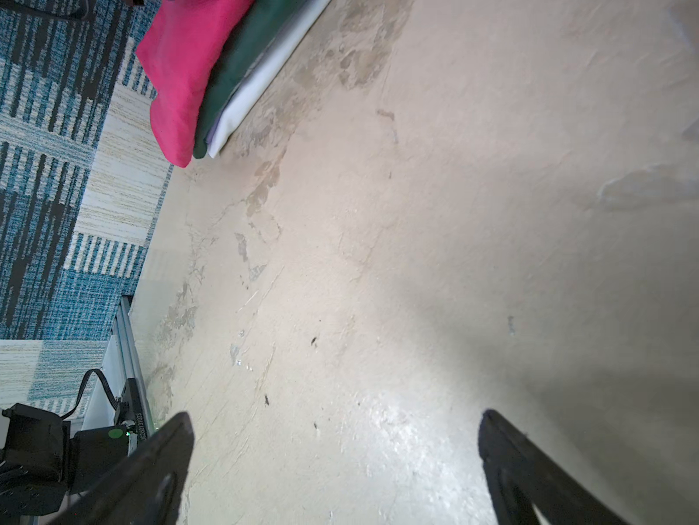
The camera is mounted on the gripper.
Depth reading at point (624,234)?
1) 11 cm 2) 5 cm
1
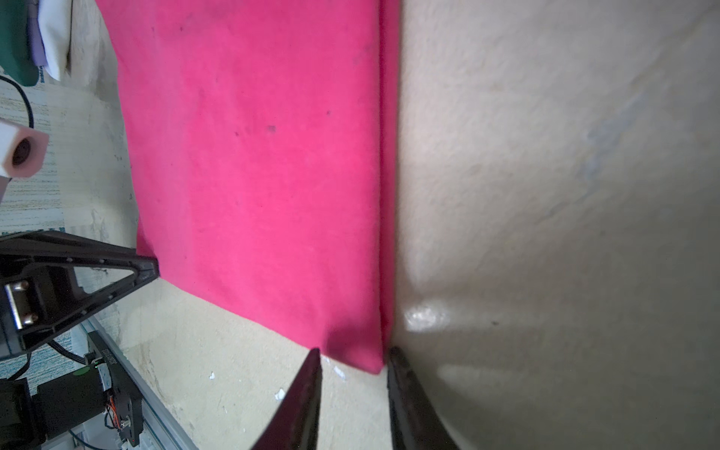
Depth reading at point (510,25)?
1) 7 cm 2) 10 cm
1
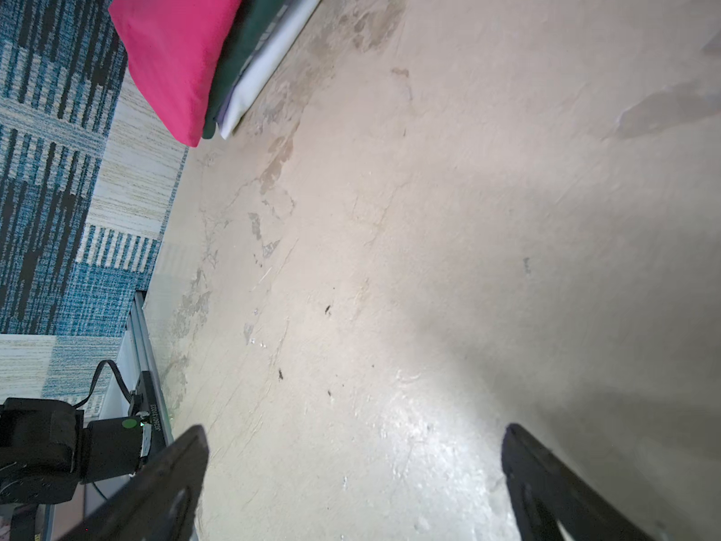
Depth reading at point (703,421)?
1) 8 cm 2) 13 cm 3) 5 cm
1
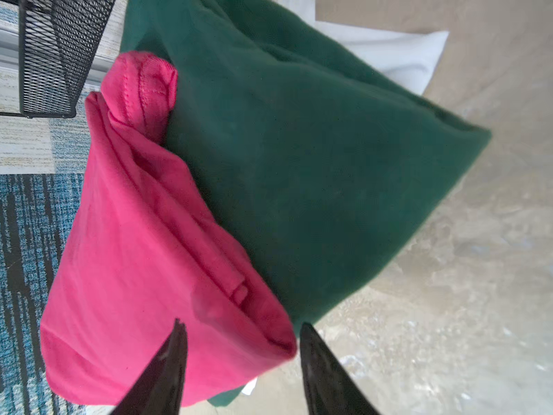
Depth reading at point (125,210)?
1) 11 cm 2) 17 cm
1
